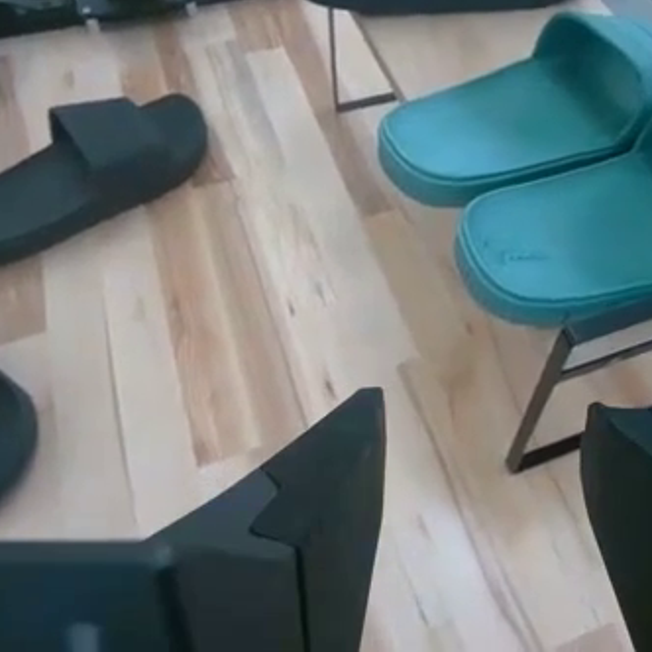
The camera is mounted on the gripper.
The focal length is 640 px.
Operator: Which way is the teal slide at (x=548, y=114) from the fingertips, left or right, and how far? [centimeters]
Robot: 6.7 cm right
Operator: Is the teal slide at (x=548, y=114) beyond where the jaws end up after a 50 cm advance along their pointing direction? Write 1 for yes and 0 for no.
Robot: 0
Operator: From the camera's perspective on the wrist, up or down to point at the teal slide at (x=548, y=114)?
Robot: Up
